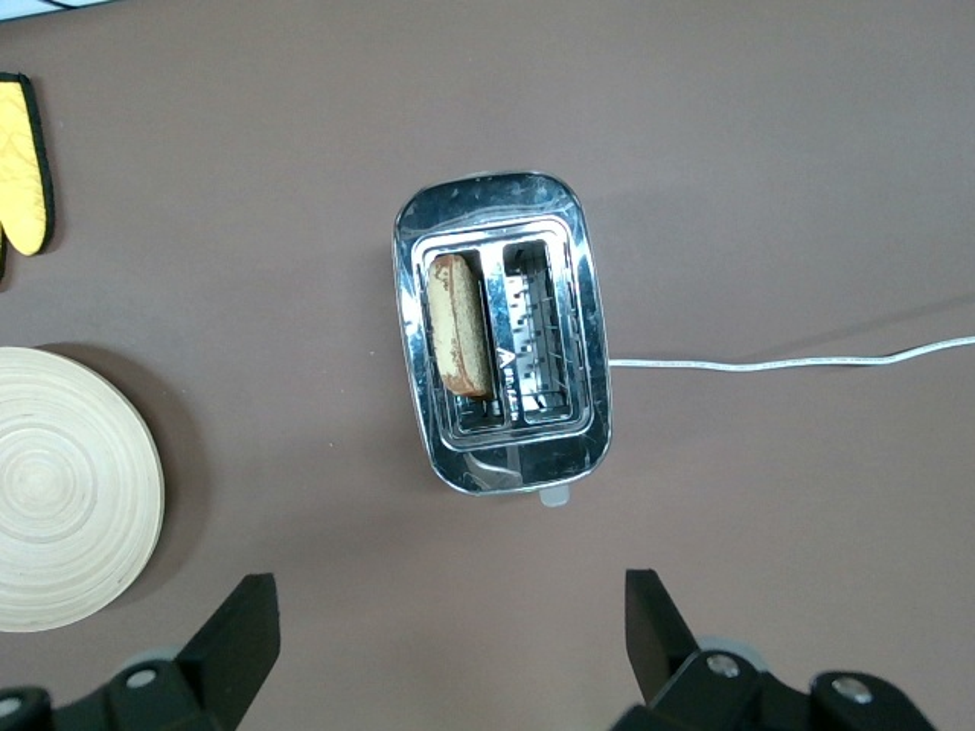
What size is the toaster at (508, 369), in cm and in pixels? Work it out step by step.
True size ≈ 24.2 cm
Endpoints: (480, 177), (526, 490)
Apparent size = √((526 - 480)² + (490 - 177)²) = 316 px
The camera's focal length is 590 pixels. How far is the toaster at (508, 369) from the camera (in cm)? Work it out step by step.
Depth = focal length × true size / apparent size = 590 × 24.2 / 316 = 45.2 cm
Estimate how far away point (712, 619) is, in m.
0.66
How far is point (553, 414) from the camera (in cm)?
47.7
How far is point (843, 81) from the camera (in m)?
0.61
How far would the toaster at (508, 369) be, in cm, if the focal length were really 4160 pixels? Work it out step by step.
Depth = focal length × true size / apparent size = 4160 × 24.2 / 316 = 318.6 cm
